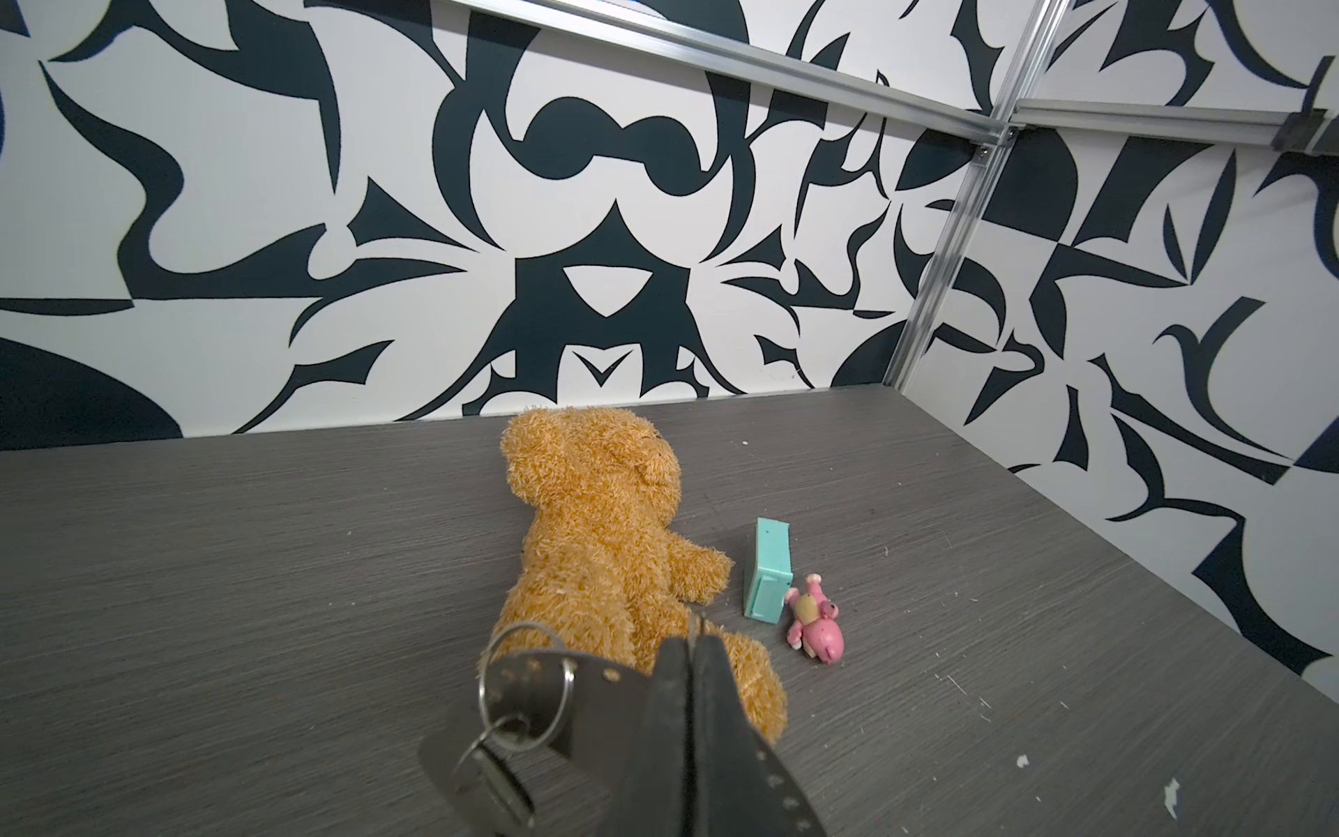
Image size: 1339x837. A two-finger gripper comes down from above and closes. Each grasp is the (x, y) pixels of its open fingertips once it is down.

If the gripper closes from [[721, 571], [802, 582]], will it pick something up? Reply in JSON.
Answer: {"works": true}

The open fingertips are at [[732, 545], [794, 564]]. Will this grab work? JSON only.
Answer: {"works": true}

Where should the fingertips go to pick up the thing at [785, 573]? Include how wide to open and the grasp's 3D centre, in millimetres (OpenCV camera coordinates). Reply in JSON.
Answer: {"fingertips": [[734, 538], [797, 611]], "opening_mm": 83, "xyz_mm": [69, 144, 416]}

